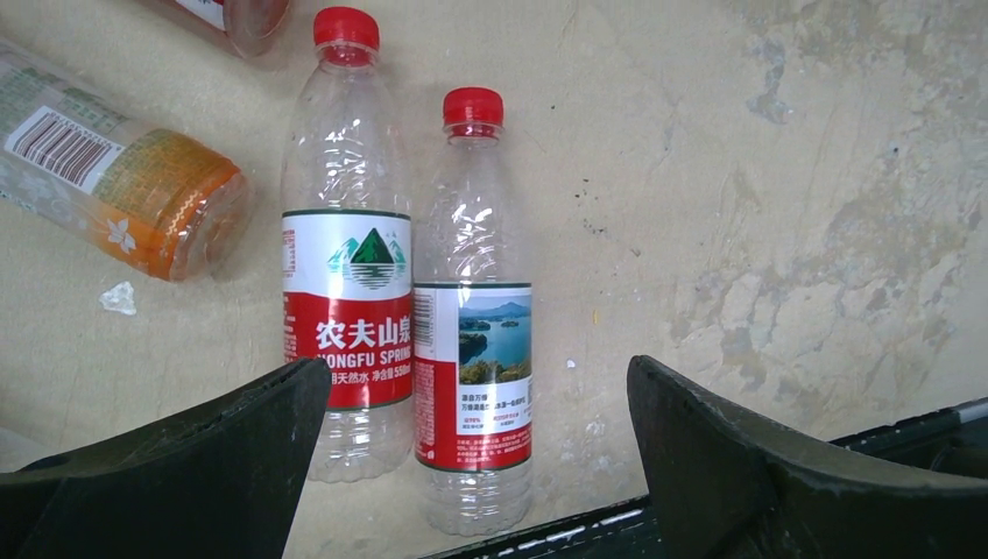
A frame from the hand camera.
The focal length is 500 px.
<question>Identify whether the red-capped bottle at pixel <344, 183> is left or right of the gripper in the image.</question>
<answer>left</answer>
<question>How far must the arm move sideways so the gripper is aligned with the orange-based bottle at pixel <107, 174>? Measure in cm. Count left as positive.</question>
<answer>15</answer>
